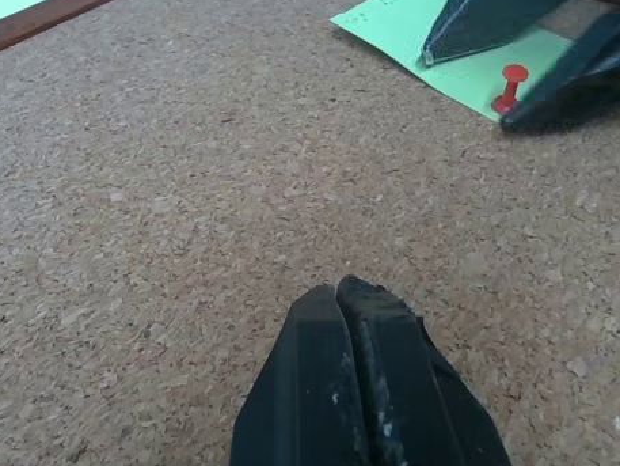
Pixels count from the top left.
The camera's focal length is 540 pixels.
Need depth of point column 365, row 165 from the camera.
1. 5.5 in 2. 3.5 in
1

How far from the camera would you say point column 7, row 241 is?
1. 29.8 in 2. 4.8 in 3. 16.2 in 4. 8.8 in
2

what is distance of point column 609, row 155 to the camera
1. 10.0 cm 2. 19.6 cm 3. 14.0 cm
3

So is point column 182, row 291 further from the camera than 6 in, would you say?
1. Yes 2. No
2

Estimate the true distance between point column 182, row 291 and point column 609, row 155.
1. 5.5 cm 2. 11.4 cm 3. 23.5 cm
2

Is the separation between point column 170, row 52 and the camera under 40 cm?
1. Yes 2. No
1

